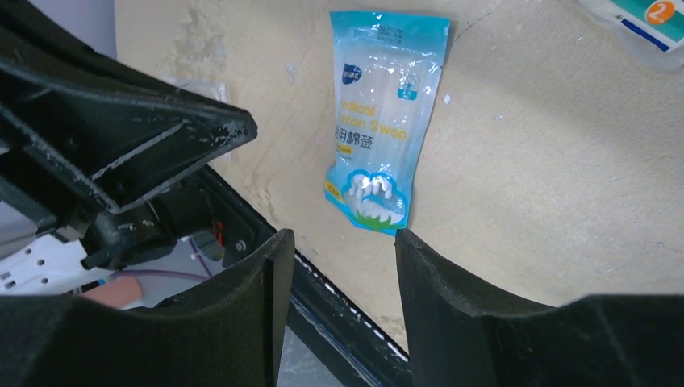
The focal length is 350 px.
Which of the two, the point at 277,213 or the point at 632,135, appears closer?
the point at 632,135

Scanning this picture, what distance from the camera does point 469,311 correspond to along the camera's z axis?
6.3cm

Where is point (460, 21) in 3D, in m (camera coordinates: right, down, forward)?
(0.072, -0.114, 0.223)

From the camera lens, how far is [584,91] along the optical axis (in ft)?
0.65

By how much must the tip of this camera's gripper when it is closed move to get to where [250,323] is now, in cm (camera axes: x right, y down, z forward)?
(-2.1, 1.4, -6.8)

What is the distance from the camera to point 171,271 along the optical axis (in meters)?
0.58

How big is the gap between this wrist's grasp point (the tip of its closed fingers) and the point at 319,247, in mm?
232

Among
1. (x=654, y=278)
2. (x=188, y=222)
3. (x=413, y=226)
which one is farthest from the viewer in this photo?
(x=188, y=222)

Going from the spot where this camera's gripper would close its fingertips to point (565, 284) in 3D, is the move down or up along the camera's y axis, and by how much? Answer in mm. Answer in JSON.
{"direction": "down", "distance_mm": 43}

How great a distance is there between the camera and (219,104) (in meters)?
0.18

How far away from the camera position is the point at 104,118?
0.15 metres

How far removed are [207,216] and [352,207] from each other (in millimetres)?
237

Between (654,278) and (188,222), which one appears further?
(188,222)

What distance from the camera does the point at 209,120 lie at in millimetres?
171

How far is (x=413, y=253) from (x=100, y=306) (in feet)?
0.29

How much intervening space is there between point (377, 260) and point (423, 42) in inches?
7.58

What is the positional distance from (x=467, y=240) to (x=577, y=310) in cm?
24.3

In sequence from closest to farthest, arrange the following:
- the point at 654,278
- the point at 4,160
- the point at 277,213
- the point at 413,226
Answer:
1. the point at 4,160
2. the point at 654,278
3. the point at 413,226
4. the point at 277,213

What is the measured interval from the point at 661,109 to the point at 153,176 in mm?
265

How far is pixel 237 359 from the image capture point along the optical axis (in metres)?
0.07

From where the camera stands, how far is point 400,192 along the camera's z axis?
280mm

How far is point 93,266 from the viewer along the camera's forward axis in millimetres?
344

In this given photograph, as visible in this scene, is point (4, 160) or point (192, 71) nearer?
point (4, 160)

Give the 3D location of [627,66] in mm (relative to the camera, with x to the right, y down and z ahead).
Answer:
(147, -70, 182)

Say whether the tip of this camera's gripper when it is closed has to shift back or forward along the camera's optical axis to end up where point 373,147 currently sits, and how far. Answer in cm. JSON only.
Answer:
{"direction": "forward", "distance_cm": 12.5}

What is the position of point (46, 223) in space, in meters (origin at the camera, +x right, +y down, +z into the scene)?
(-0.135, 0.011, 0.155)

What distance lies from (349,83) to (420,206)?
0.370 ft
